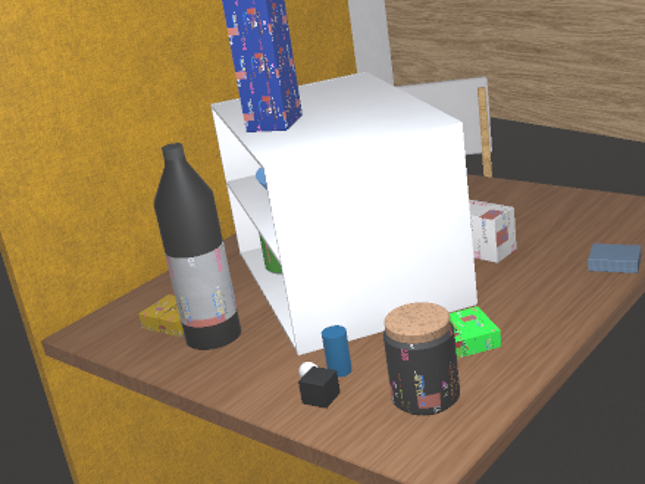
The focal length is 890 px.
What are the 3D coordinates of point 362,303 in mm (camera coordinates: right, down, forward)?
(58, 90, 1299)

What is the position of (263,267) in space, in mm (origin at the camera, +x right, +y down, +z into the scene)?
(-105, 45, 1585)

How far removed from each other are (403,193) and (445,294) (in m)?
0.184

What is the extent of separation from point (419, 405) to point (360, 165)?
0.337 meters

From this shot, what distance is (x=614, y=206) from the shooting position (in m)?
1.620

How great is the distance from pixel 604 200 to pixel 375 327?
596 mm

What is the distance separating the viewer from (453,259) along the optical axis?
4.325 ft

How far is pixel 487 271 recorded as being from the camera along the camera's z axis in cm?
145.6

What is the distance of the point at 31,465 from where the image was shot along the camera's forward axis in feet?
9.034

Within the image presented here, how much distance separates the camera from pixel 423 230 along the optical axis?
1286 mm

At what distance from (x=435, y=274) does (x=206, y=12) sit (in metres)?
0.675

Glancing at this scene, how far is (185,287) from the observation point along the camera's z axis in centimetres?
131.3

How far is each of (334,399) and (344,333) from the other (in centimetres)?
9.2

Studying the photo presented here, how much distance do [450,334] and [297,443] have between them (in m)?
0.234

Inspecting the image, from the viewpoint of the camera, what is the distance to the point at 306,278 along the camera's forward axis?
125.8cm

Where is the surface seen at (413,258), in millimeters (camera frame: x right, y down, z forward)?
(134, 24, 1297)

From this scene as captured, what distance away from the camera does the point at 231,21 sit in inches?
50.59

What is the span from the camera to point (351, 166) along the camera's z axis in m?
1.219
